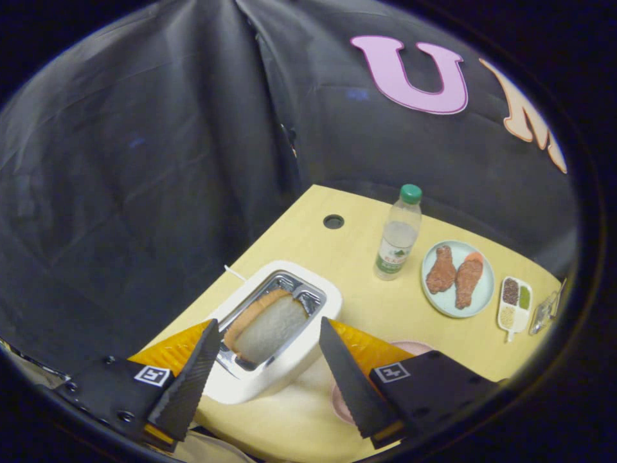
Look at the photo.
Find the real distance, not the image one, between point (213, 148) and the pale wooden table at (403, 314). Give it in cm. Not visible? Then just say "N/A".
67.2 centimeters
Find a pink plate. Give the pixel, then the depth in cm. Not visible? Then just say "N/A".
(417, 347), 27.4 centimeters
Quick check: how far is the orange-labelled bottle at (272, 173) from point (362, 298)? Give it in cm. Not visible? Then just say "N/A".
N/A
